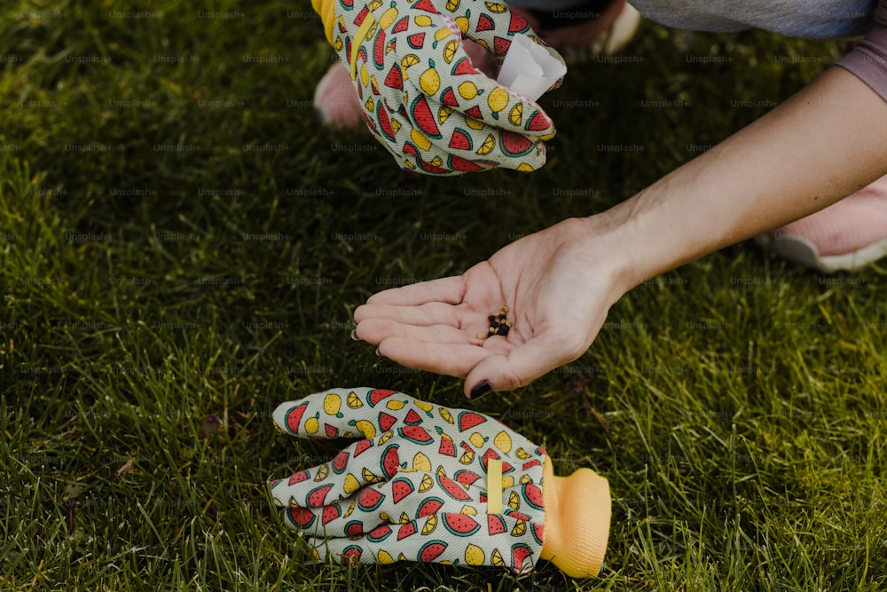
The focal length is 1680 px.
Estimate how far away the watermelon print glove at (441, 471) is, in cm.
112.4
